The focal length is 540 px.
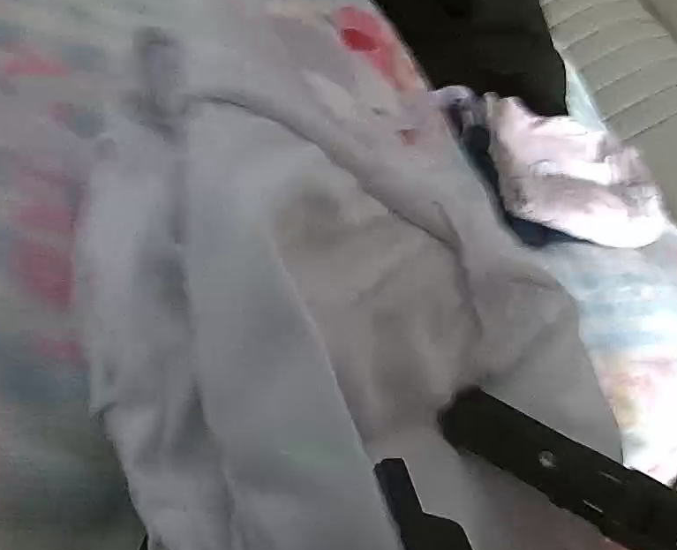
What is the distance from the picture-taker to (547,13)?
89.6cm

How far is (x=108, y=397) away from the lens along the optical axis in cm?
11.0

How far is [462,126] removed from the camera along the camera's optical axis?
45.1 centimetres

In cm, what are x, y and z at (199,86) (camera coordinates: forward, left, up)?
(15.6, 4.1, 5.9)

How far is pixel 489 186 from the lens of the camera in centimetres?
42.3

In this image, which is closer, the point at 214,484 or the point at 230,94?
the point at 214,484

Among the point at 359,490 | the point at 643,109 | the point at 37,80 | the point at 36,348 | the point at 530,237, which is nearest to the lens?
the point at 359,490

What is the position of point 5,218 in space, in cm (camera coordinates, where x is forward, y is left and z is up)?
(11.7, 8.2, 1.6)

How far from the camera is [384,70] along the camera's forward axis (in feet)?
1.32

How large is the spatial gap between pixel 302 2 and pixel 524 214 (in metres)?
0.24

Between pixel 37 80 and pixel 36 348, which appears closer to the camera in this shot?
pixel 36 348

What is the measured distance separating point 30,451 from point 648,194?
0.53 meters

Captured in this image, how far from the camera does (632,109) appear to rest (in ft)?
2.62

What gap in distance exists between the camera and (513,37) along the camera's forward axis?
0.52m

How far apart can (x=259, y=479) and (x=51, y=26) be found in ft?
0.57

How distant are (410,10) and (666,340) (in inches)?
15.65

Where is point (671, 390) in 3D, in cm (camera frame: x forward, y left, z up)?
(39.8, -28.9, -9.1)

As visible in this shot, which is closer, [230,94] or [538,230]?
[230,94]

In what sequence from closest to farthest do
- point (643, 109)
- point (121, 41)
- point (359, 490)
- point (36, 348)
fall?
point (359, 490)
point (36, 348)
point (121, 41)
point (643, 109)

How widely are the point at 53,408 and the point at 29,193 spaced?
0.06 m

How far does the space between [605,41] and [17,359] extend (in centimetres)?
103.5

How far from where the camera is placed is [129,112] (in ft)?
0.54

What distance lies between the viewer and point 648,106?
2.599 ft
